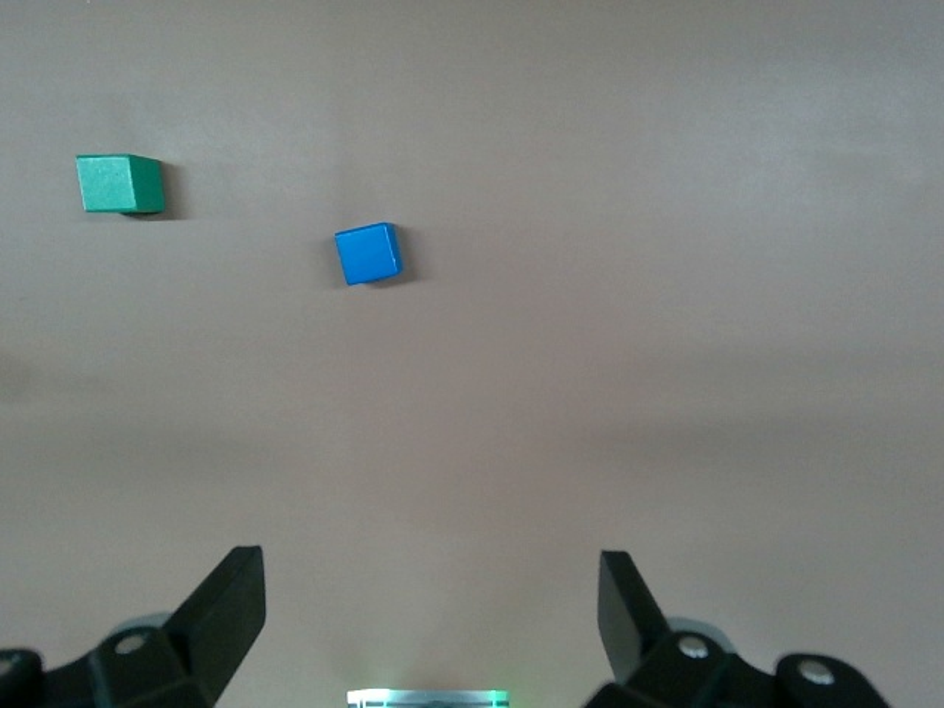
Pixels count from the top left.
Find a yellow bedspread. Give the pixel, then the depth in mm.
not in this picture

Edge to edge, how wide is the blue cube? Roughly is fine.
56 millimeters

